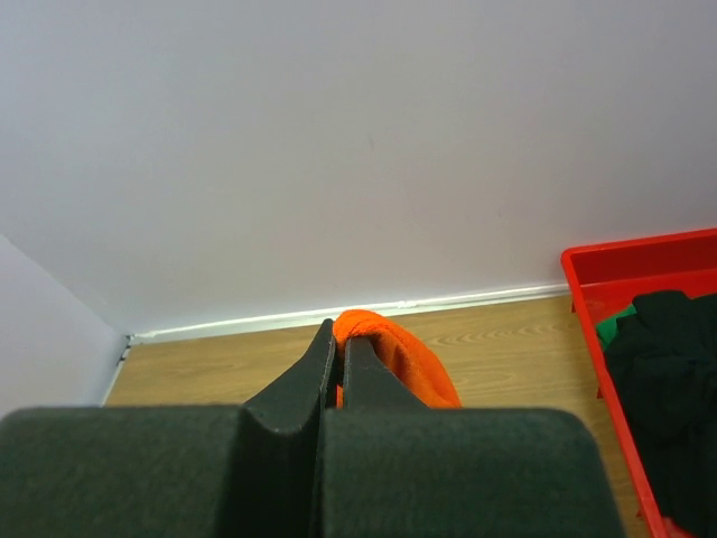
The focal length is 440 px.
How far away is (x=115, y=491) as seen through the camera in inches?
1.18

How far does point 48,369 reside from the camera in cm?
78.7

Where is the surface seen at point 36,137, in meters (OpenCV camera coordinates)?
(-0.448, -0.184, 0.598)

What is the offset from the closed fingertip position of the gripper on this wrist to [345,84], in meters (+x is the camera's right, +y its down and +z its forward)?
(-0.013, -0.240, 0.368)

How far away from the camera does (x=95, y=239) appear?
0.741 metres

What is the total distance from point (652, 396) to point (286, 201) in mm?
528

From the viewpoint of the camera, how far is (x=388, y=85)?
1.687ft

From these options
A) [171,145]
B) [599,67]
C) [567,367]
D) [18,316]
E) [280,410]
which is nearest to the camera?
[280,410]

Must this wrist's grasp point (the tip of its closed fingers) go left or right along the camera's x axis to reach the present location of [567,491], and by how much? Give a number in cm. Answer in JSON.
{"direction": "right", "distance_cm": 2.0}

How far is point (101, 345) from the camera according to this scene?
904 mm

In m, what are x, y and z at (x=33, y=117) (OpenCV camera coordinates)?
(-0.435, -0.204, 0.575)

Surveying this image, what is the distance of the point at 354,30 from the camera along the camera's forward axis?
47.2 centimetres

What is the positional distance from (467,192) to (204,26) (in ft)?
1.265

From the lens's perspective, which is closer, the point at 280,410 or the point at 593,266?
the point at 280,410

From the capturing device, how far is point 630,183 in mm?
589

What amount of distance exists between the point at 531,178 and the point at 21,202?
0.774m

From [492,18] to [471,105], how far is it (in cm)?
9.7

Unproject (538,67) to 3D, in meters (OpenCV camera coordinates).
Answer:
(0.197, -0.227, 0.486)

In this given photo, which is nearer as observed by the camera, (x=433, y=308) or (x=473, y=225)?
(x=473, y=225)

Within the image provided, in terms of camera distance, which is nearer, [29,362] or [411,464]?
[411,464]

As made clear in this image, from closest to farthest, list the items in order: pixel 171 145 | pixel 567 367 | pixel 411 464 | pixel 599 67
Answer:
pixel 411 464, pixel 599 67, pixel 171 145, pixel 567 367

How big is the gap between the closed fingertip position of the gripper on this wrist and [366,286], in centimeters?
63.4

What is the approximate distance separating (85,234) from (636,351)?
32.98 inches

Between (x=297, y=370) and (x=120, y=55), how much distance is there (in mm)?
561

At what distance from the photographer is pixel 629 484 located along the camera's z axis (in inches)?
20.58

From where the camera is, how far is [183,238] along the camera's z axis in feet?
2.377

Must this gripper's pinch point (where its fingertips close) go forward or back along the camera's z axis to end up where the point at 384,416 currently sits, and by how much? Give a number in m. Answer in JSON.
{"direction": "back", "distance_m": 0.115}
